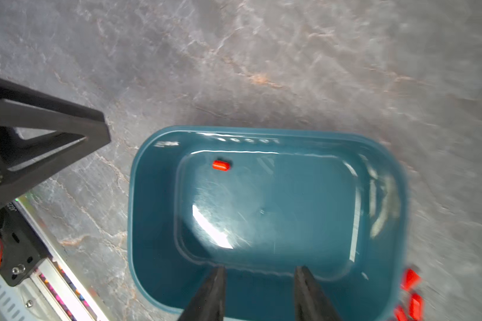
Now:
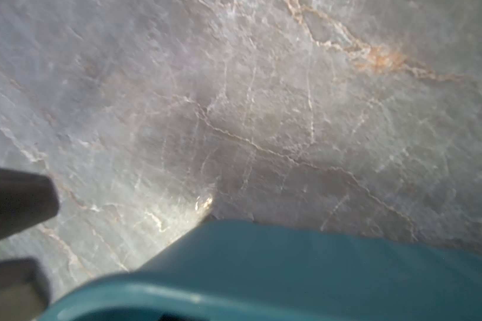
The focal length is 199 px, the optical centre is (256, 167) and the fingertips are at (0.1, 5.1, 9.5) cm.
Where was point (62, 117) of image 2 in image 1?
[124, 104]
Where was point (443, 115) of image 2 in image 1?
[280, 99]
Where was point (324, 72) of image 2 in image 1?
[239, 84]
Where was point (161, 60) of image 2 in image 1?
[174, 79]
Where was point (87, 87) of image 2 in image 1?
[139, 90]
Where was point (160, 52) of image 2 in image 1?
[174, 76]
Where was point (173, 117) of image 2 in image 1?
[178, 102]
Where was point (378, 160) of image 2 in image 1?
[260, 117]
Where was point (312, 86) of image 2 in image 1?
[235, 89]
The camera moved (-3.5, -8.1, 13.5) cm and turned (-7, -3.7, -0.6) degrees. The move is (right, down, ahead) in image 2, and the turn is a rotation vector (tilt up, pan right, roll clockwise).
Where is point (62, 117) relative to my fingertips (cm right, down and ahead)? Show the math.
In image 1: (124, 104)
Lens distortion: small
With the camera's turn undone = (124, 104) rotated by (7, 3.7, 0.6) degrees = (137, 78)
Shift in x = 137 − 62 = 75 px
Pixels from centre = 137 − 256 = -119 px
Depth = (focal length × move right − pixels from centre × move ahead) ÷ shift = (199 × (-3.5) − (-119) × 13.5) ÷ 75 = (-696.5 − (-1606.5)) ÷ 75 = 910 ÷ 75 = 12.1 cm
Right of the camera ≈ -11.9 cm
Down from the camera ≈ -2.9 cm
From the fingertips = (right, down, depth) − fingertips = (-11.9, -2.9, 12.1) − (0.1, 5.1, 9.5) = (-12.0, -8.0, 2.6) cm
Is that point where the fingertips would close? no
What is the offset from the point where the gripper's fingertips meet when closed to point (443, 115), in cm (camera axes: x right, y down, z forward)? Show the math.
In image 1: (280, 99)
Lens distortion: small
With the camera's turn undone = (280, 99) rotated by (7, 3.7, 0.6) degrees = (296, 70)
Shift in x = 296 − 443 = -147 px
Pixels from centre = 296 − 256 = 40 px
Depth = (focal length × move right − pixels from centre × move ahead) ÷ shift = (199 × (-3.5) − 40 × 13.5) ÷ (-147) = (-696.5 − 540) ÷ (-147) = -1236.5 ÷ (-147) = 8.4 cm
Right of the camera ≈ 7.9 cm
Down from the camera ≈ -2.0 cm
From the fingertips = (right, down, depth) − fingertips = (7.9, -2.0, 8.4) − (0.1, 5.1, 9.5) = (7.8, -7.1, -1.1) cm
Is that point where the fingertips would close? no
